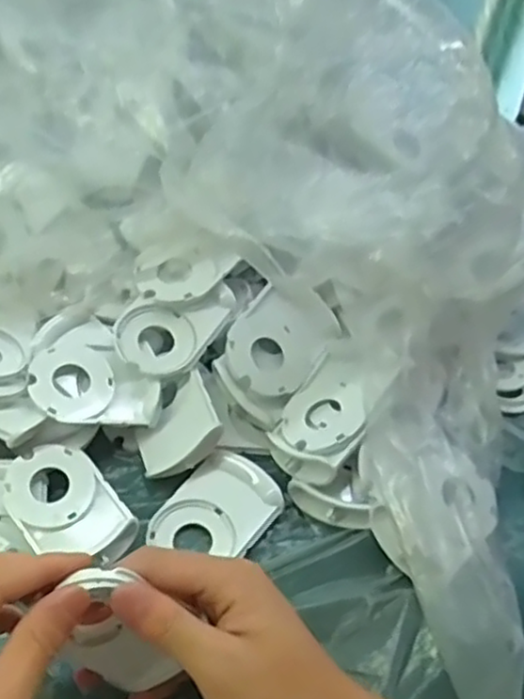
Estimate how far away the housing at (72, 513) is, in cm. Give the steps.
Edges: (32, 453), (115, 561)
Real span ≈ 8.0 cm
Span in the image = √((115 - 32)² + (561 - 453)²) = 136 px
Focal length ≈ 700 px
Depth = focal length · real span / span in the image = 700 · 8.0 / 136 = 41.2 cm
